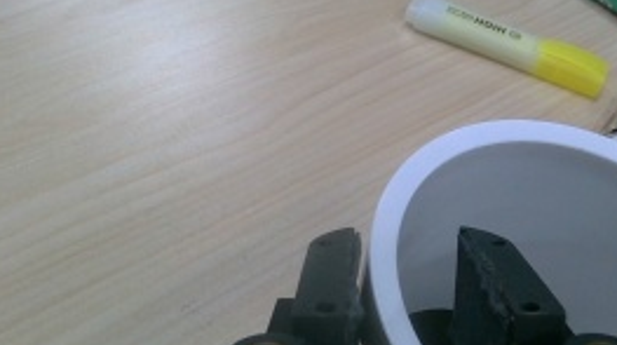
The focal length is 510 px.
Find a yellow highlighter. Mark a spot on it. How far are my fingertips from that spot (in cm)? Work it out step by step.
Where the fingertips would meet: pixel (402, 273), depth ≈ 11.4 cm
Yellow highlighter: pixel (554, 59), depth ≈ 29.0 cm
Forward = object depth - fingertip depth = 29.0 - 11.4 = 17.6 cm
Right of the fingertips ≈ 10.2 cm
Down from the fingertips ≈ -11.0 cm
Straight-line distance = sqrt(forward^2 + right^2 + down^2) = sqrt(17.6^2 + 10.2^2 + (-11.0)^2) = 23.1 cm
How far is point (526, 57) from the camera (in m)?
0.293
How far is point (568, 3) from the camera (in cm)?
35.6
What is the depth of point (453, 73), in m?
0.291
